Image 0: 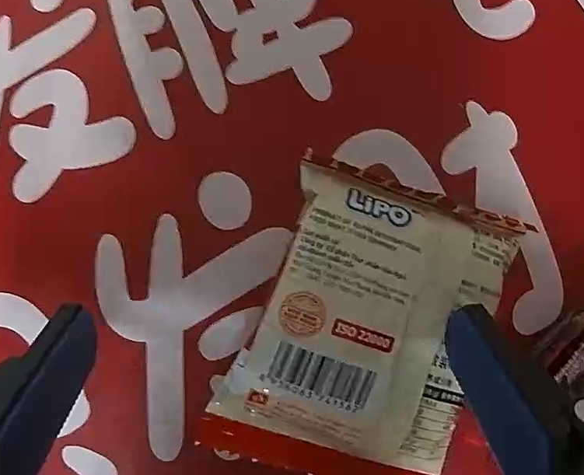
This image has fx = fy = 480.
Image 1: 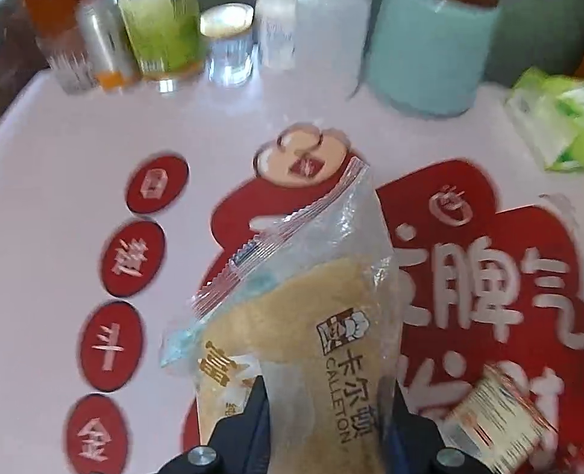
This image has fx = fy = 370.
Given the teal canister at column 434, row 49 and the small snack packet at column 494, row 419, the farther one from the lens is the teal canister.
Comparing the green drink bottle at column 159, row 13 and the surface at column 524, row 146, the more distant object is the surface at column 524, row 146.
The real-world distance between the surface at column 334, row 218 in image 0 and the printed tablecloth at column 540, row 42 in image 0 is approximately 0.103 meters.
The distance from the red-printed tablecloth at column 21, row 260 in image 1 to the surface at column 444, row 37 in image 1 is 0.394 meters.
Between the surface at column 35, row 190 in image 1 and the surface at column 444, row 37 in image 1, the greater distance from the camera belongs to the surface at column 35, row 190 in image 1.
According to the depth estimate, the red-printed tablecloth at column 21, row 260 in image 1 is 0.261 meters from the camera.
